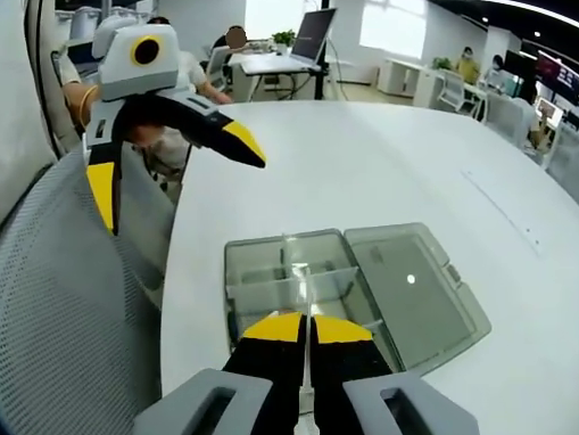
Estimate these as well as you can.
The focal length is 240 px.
How do the spot at (505, 133) and the box seen at (283, 287) compare, which is closer to the camera?
the box seen at (283, 287)

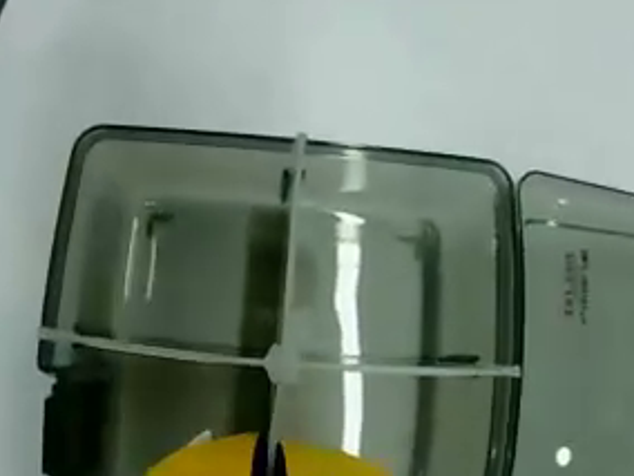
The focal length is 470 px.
How do the spot at (52, 284) and the spot at (61, 179) compare, which is closer to the camera?
the spot at (52, 284)

